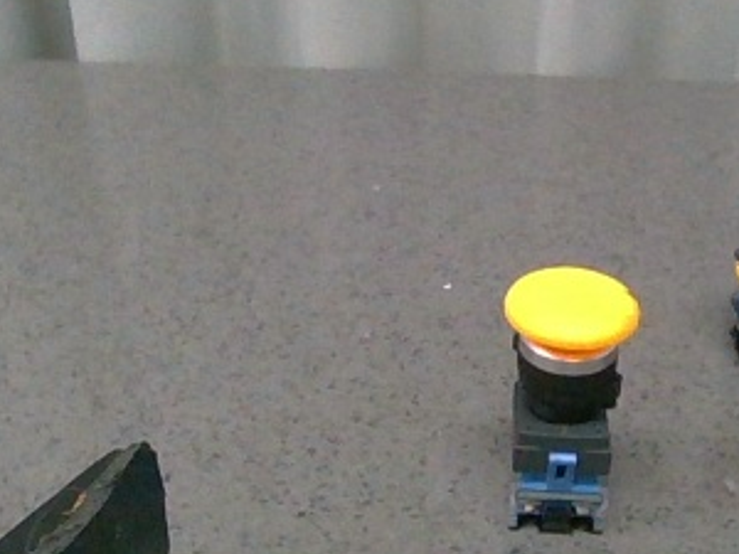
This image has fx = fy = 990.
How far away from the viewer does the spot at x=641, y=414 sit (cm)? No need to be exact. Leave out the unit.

35

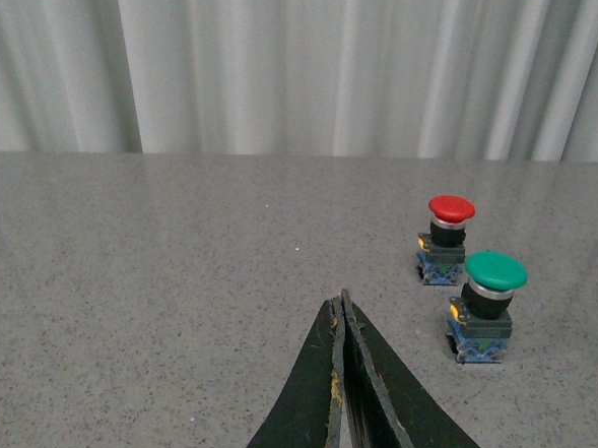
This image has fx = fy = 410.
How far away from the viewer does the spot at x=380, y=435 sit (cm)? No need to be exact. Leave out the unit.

7

